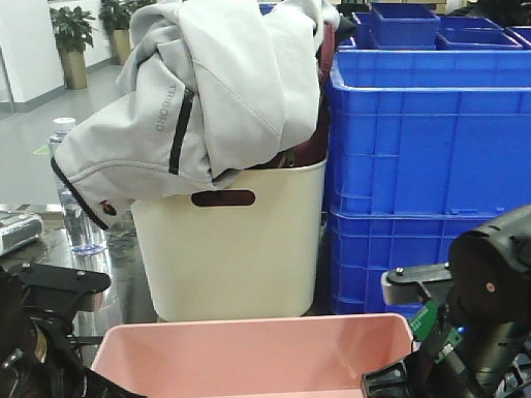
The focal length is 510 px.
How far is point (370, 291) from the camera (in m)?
0.702
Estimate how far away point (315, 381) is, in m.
0.589
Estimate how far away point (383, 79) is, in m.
0.864
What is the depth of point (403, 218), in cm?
64.2
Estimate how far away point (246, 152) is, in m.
0.518
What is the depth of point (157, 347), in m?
0.559
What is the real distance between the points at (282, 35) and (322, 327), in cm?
33.0
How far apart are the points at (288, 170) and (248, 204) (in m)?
0.066
